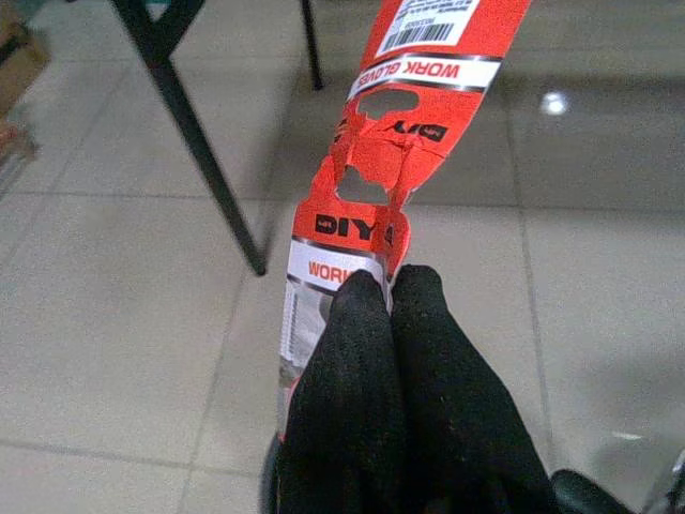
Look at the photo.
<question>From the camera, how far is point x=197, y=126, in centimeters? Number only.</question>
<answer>54</answer>
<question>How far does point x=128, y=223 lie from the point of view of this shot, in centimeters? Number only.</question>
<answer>88</answer>
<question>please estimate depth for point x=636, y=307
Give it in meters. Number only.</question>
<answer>0.72</answer>
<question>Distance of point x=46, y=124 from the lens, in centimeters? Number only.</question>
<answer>105</answer>
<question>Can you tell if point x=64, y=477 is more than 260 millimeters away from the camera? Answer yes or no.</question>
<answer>Yes.</answer>
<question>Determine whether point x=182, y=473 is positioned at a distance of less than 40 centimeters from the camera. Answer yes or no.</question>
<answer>No.</answer>
